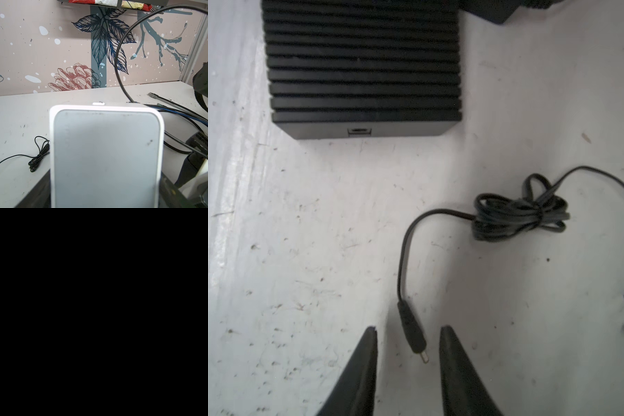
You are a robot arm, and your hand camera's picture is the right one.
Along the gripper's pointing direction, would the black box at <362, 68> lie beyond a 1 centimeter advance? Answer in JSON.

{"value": true}

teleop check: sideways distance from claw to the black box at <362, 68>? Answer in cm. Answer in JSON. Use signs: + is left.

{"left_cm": 1.5}

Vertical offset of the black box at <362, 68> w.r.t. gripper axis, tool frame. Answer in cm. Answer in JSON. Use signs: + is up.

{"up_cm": 9.0}

